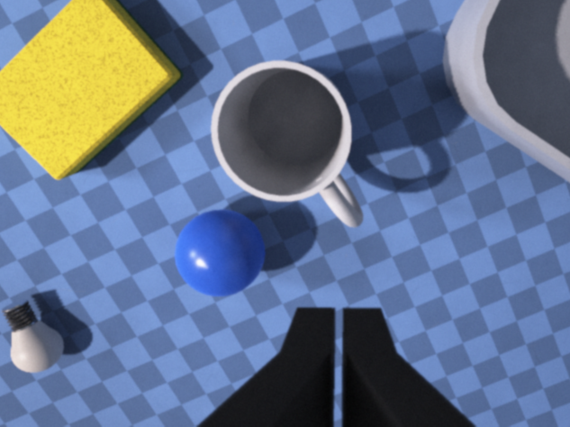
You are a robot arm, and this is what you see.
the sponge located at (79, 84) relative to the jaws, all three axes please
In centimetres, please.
15.5 centimetres to the left, 6.7 centimetres up and 17.8 centimetres forward, relative to the hand.
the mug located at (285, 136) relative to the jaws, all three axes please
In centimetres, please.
3.6 centimetres to the left, 3.2 centimetres up and 20.1 centimetres forward, relative to the hand.
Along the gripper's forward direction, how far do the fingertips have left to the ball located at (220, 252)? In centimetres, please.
Roughly 15.0 centimetres ahead of the tips.
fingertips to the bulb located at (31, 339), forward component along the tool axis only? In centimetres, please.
It's 17.6 centimetres.
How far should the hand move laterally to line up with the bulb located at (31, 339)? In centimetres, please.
From here, 21.4 centimetres to the left.
